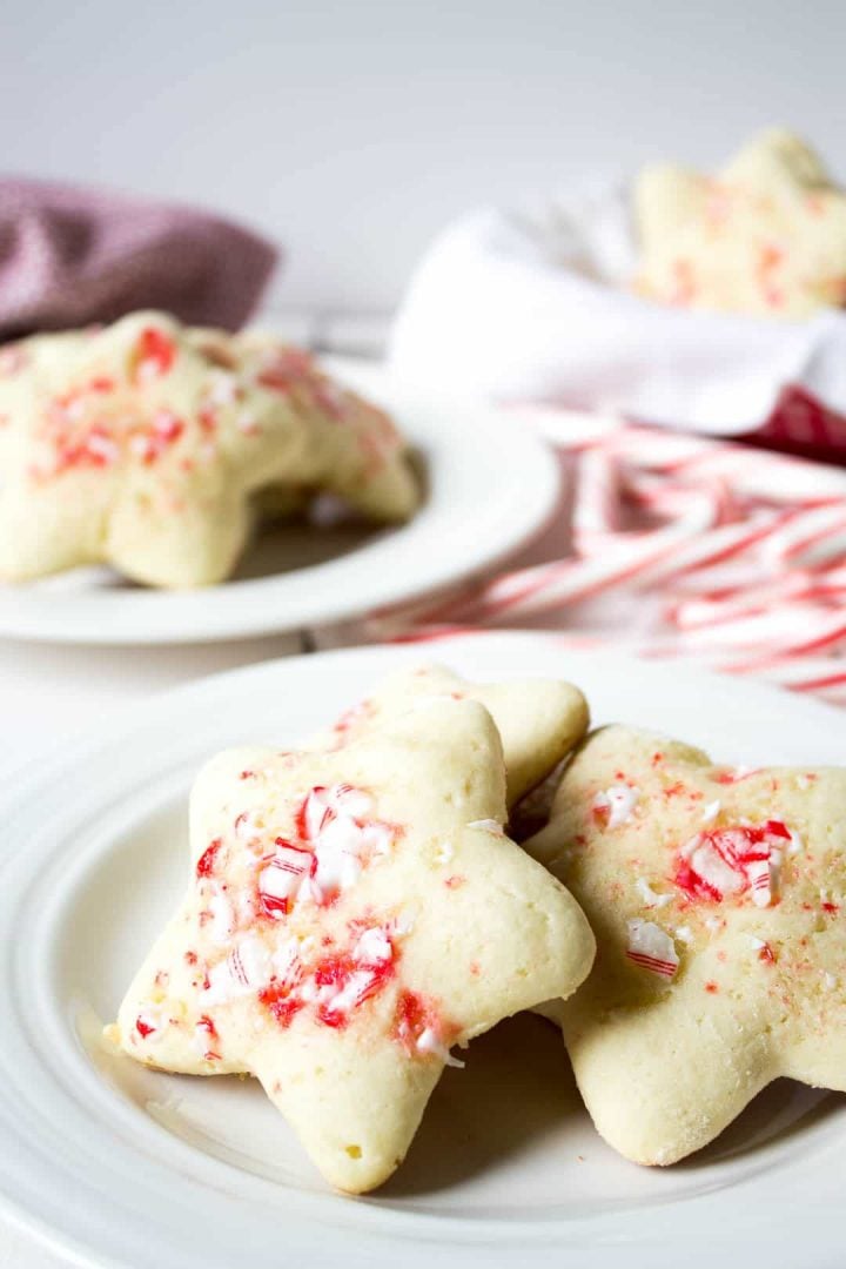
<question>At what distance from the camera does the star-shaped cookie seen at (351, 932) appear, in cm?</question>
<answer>34.1</answer>
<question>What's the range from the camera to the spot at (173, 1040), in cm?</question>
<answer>35.0</answer>
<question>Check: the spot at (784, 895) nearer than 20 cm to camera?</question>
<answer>no</answer>
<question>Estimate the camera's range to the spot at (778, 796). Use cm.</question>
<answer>36.3</answer>
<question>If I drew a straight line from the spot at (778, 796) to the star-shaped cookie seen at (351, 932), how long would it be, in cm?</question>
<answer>7.3</answer>
